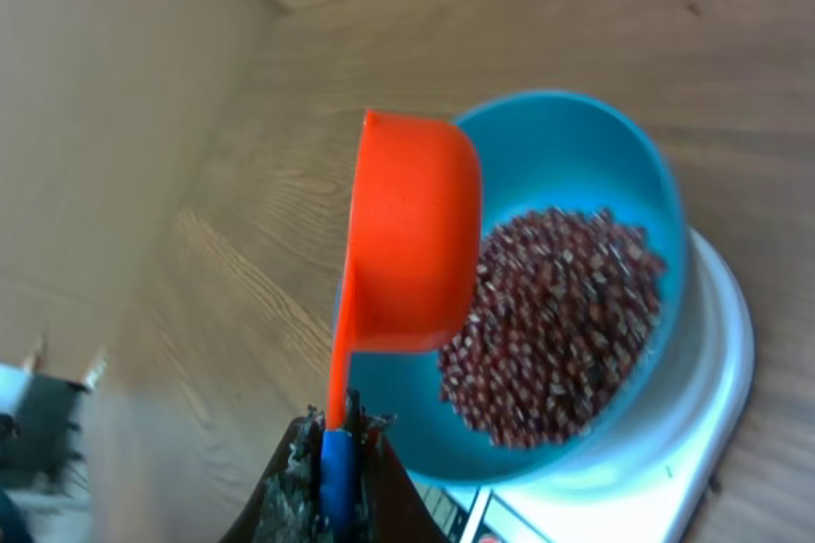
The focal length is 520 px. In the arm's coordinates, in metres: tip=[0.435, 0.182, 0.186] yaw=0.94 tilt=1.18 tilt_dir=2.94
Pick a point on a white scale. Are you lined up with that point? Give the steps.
White scale: pixel (618, 497)
Going straight down, the gripper lands at: (677, 521)
Offset right in the picture ≈ -0.018 m
Offset up in the picture ≈ 0.010 m
Picture right, in the arm's axes = (cos(yaw), sin(yaw)) = (cos(0.94), sin(0.94)) = (0.590, 0.808)
Picture up, in the arm's axes = (-sin(yaw), cos(yaw)) = (-0.808, 0.590)
Move = offset right · picture right + offset up · picture up = -0.018 · (0.590, 0.808) + 0.010 · (-0.808, 0.590) = (-0.019, -0.009) m
New position = tip + move = (0.435, 0.182) + (-0.019, -0.009) = (0.416, 0.173) m
Distance to move = √((-0.019)² + (-0.009)²) = 0.021 m
Lined up (within 0.02 m)? 0.021 ≥ 0.02, so no
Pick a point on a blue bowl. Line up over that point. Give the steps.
Blue bowl: pixel (569, 156)
Going straight down, the gripper lands at: (677, 521)
Offset right in the picture ≈ 0.014 m, after correcting for the viewing angle (in raw pixels, the point is left of the landing spot)
Offset up in the picture ≈ 0.148 m
Picture right, in the arm's axes = (cos(yaw), sin(yaw)) = (cos(0.94), sin(0.94)) = (0.590, 0.808)
Picture up, in the arm's axes = (-sin(yaw), cos(yaw)) = (-0.808, 0.590)
Move = offset right · picture right + offset up · picture up = 0.014 · (0.590, 0.808) + 0.148 · (-0.808, 0.590) = (-0.111, 0.099) m
New position = tip + move = (0.435, 0.182) + (-0.111, 0.099) = (0.324, 0.281) m
Distance to move = √((-0.111)² + 0.099²) = 0.149 m
Lined up to begin with (within 0.02 m)? 0.149 ≥ 0.02, so no
